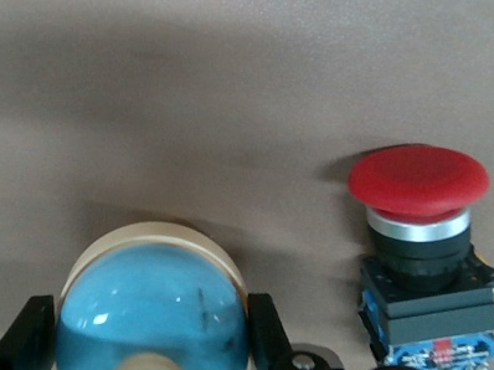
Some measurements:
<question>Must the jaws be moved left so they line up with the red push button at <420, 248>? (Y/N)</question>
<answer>N.</answer>
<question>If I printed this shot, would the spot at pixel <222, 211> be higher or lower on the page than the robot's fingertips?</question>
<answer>Higher.</answer>
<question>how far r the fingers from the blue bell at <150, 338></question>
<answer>3.6 centimeters.</answer>
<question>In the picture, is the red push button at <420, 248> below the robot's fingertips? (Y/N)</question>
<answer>N.</answer>
